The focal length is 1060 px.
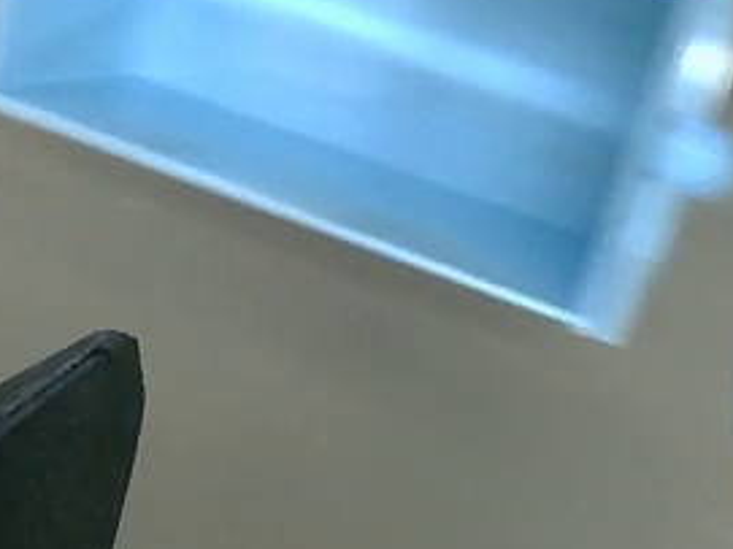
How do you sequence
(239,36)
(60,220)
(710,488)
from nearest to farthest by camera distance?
(710,488), (239,36), (60,220)

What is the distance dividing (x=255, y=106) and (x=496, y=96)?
0.240 feet

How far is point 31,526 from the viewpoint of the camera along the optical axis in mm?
115

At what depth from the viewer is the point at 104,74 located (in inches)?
12.16

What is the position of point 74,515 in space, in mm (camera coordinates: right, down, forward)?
(-34, 28, 128)

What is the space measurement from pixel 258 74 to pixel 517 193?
8.5 centimetres

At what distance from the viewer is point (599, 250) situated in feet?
0.897

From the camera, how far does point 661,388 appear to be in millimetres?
288

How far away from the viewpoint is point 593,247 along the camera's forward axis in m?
0.278

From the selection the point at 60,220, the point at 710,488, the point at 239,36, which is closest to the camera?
the point at 710,488

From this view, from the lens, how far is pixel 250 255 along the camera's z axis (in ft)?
1.059

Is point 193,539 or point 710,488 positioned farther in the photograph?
point 193,539

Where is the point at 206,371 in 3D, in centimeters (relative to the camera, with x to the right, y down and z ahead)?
(-4.9, 3.0, 33.5)

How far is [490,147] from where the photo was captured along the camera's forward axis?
0.954ft

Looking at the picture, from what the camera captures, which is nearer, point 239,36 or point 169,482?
point 239,36

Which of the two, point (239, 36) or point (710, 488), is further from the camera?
point (239, 36)

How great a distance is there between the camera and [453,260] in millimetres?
234

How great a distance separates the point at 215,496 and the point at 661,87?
186 mm

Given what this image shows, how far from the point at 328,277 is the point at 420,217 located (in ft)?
0.208

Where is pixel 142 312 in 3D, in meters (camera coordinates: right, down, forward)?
(-0.070, 0.012, 0.339)

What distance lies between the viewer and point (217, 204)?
1.066 ft

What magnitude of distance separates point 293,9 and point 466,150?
66 millimetres

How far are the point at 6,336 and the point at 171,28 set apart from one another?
0.391ft
